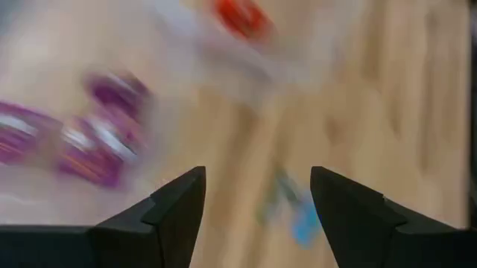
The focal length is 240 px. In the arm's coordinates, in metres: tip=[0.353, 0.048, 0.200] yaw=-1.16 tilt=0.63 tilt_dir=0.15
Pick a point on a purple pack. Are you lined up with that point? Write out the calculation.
Purple pack: pixel (27, 126)
Spot straight below the gripper: (218, 192)
Gap right in the image ~ -0.231 m
Gap up in the image ~ 0.075 m
Image right, in the arm's axes = (cos(yaw), sin(yaw)) = (cos(-1.16), sin(-1.16)) = (0.399, -0.917)
Image up, in the arm's axes = (-sin(yaw), cos(yaw)) = (0.917, 0.399)
Move = gap right * image right + gap up * image up = -0.231 * (0.399, -0.917) + 0.075 * (0.917, 0.399) = (-0.023, 0.242) m
New position = tip + move = (0.353, 0.048) + (-0.023, 0.242) = (0.330, 0.290) m
Distance to move = sqrt((-0.023)**2 + 0.242**2) = 0.243 m
Lined up (within 0.02 m)? 0.243 >= 0.02, so no
